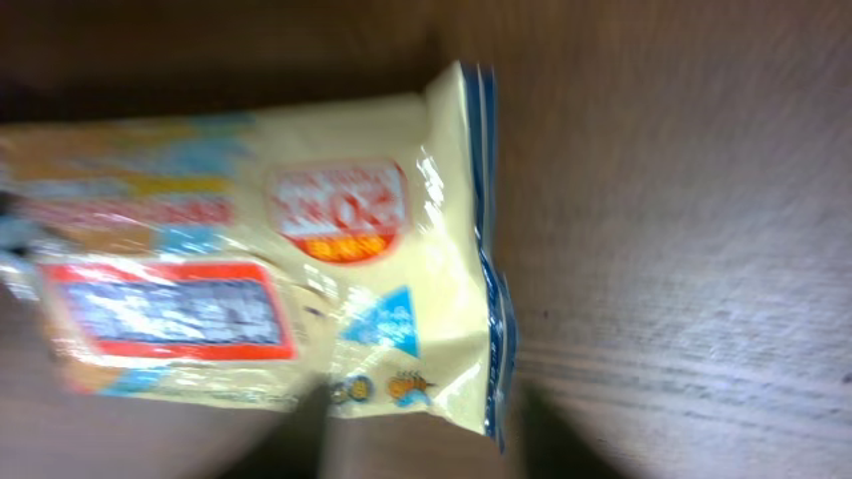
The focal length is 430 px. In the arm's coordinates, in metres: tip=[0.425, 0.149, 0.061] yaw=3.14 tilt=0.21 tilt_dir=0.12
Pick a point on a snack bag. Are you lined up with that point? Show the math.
Snack bag: pixel (261, 260)
Spot straight below the gripper: (449, 299)
Gap right in the image: about -0.055 m
Gap up in the image: about 0.011 m
Image right, in the arm's axes = (cos(yaw), sin(yaw)) = (cos(3.14), sin(3.14)) = (-1.000, 0.002)
Image up, in the arm's axes = (-sin(yaw), cos(yaw)) = (-0.002, -1.000)
Move = gap right * image right + gap up * image up = -0.055 * (-1.000, 0.002) + 0.011 * (-0.002, -1.000) = (0.055, -0.011) m
Target = tip + move = (0.425, 0.149) + (0.055, -0.011) = (0.480, 0.138) m
Distance to move = sqrt(0.055^2 + (-0.011)^2) = 0.056 m
Lined up (within 0.02 m)? 0.056 >= 0.02, so no
